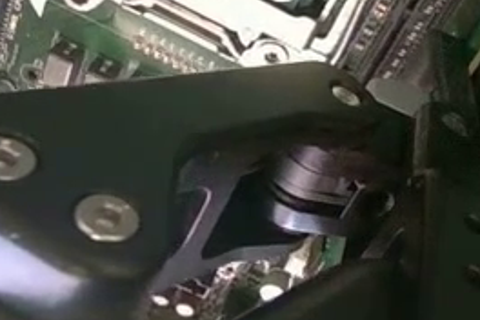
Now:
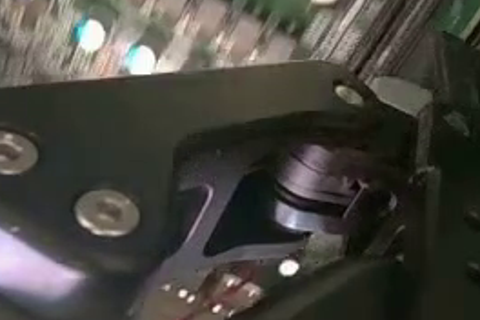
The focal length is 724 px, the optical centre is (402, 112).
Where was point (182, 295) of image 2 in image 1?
out of view
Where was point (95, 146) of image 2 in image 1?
on the gripper
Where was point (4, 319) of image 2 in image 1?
on the gripper
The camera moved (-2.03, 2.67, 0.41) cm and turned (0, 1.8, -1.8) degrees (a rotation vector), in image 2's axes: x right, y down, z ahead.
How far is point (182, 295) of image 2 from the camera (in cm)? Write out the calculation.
Match in image 1: out of view, so can't triangulate
Depth ≈ 23.4 cm
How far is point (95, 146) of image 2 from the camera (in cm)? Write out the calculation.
Match in image 1: it moves with the camera, so can't triangulate
Depth ≈ 8.2 cm
